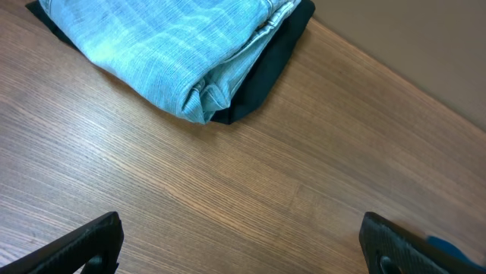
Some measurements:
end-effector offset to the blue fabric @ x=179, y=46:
left 66 mm, up 44 mm, forward 202 mm
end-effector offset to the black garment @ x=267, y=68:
right 34 mm, up 6 mm, forward 281 mm
